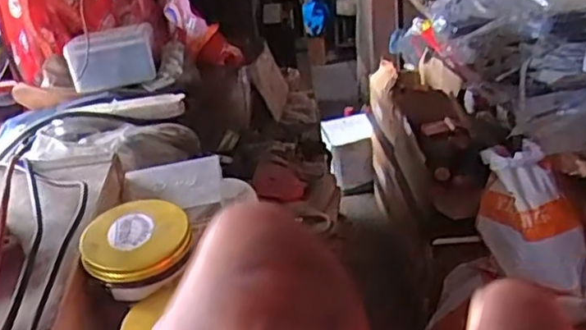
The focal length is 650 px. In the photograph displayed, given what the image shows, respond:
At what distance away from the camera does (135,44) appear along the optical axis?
0.891 m

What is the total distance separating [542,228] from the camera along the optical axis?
1.244m

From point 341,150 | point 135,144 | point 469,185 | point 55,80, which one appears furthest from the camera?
point 341,150

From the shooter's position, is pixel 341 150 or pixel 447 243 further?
pixel 341 150

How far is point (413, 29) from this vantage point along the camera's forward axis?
252.7cm

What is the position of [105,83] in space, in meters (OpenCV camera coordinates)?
(-0.264, -0.115, 0.915)

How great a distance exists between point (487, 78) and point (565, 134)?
0.467 m

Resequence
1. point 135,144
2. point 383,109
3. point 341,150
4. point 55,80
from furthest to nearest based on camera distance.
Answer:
point 341,150 > point 383,109 > point 55,80 > point 135,144

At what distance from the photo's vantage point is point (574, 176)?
121.5cm

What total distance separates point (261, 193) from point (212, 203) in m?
0.257

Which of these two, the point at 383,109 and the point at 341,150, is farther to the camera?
the point at 341,150

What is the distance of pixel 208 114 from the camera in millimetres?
963

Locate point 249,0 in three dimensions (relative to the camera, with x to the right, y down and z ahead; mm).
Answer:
(-78, -294, 1161)

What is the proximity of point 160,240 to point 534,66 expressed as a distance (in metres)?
1.071

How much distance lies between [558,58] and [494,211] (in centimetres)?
33.8

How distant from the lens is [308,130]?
3.491 feet

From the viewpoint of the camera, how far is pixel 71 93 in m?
0.916

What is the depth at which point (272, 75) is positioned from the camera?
1.088m

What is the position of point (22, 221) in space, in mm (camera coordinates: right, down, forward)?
(-230, 48, 553)

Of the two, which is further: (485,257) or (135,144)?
(485,257)

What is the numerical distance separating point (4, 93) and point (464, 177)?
1093mm

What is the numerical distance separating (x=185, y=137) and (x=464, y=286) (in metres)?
0.786

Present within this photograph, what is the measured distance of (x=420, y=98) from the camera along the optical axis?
1.982 m
